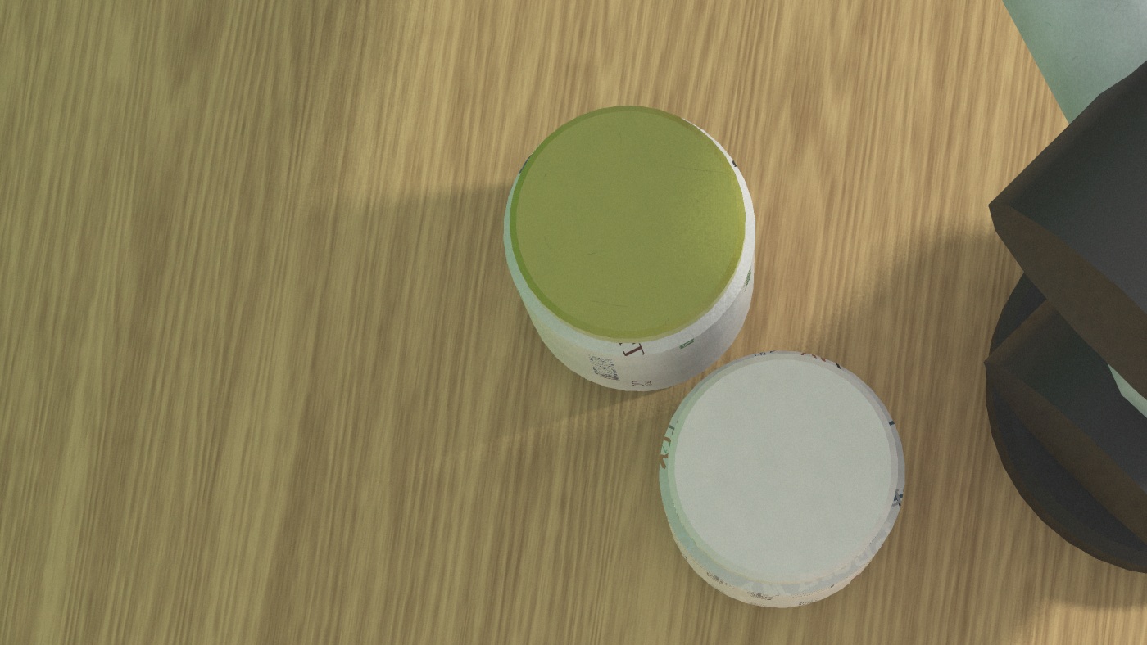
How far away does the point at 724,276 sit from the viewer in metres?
0.996

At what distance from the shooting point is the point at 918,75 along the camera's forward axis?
3.694ft

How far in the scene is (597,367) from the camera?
1058mm

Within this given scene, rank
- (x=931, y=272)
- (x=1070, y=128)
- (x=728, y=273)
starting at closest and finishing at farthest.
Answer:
(x=1070, y=128)
(x=728, y=273)
(x=931, y=272)

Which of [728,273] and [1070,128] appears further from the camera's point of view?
[728,273]

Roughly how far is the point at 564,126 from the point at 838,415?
0.373 ft

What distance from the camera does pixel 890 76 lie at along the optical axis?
112.6cm

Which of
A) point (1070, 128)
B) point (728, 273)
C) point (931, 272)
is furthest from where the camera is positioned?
point (931, 272)

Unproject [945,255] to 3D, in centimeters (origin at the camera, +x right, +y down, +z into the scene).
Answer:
(11.8, -2.1, 111.9)

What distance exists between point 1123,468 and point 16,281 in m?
0.374

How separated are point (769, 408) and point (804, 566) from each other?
0.046 meters

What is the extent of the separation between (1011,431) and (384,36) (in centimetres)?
24.0

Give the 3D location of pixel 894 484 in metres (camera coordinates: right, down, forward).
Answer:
(0.091, 0.046, 1.001)

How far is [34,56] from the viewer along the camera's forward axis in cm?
114.0

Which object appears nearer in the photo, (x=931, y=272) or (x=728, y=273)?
(x=728, y=273)

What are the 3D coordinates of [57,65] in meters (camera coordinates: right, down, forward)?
(-0.167, -0.083, 1.139)

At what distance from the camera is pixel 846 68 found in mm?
1127

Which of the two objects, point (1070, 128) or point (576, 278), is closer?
point (1070, 128)

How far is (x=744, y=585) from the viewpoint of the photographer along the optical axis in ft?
3.338

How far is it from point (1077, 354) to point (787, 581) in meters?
0.105

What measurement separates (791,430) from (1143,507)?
101mm

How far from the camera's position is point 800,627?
1106 millimetres

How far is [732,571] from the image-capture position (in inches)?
39.55
